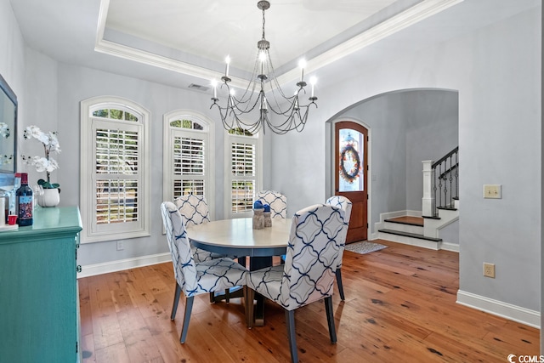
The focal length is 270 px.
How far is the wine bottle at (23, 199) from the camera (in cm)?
144.1
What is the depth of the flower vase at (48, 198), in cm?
237.3
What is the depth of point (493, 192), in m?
2.496
